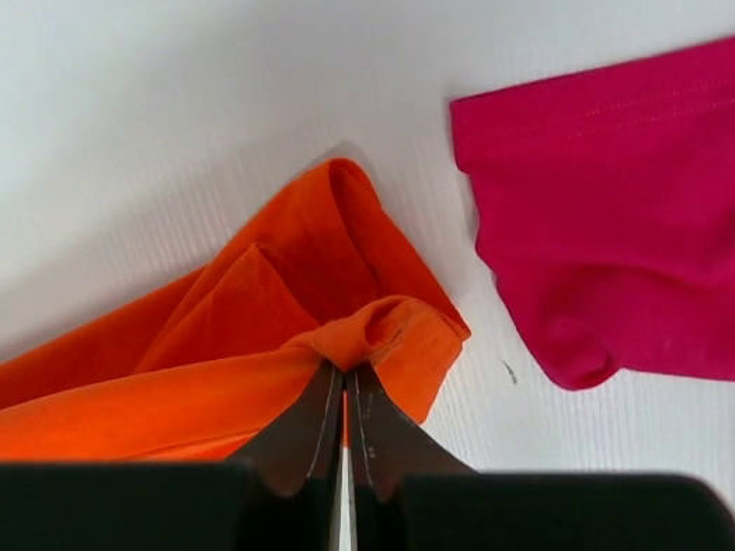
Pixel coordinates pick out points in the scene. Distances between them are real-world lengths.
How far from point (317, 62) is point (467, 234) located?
9.4 cm

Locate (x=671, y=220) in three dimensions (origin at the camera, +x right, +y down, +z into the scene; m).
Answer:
(0.117, -0.021, 0.214)

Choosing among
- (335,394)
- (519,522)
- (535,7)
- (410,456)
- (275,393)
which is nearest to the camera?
(519,522)

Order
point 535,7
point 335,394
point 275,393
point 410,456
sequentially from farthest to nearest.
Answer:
point 535,7
point 275,393
point 335,394
point 410,456

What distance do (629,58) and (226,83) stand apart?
15.7cm

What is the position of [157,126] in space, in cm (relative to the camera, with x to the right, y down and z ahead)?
(-9.1, -6.5, 23.7)

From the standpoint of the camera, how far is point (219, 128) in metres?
0.234

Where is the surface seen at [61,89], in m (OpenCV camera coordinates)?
(-0.134, -0.082, 0.237)

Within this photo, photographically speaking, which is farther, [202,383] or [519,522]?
[202,383]

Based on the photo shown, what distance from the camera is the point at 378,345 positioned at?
0.135 meters

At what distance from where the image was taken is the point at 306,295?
23.8 centimetres

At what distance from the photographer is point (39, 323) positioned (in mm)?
277

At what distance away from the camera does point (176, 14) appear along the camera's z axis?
0.728 feet

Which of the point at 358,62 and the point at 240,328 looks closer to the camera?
the point at 358,62

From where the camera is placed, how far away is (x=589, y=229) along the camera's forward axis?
0.216 m

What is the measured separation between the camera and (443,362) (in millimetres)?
225

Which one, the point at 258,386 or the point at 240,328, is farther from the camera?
the point at 240,328

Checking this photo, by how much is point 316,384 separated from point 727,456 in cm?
23.7

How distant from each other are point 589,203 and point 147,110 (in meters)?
0.187

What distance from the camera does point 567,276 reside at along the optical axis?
222 millimetres

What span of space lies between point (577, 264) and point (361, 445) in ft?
0.534

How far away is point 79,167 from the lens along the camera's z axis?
24.8cm

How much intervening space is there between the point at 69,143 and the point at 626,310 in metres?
0.249
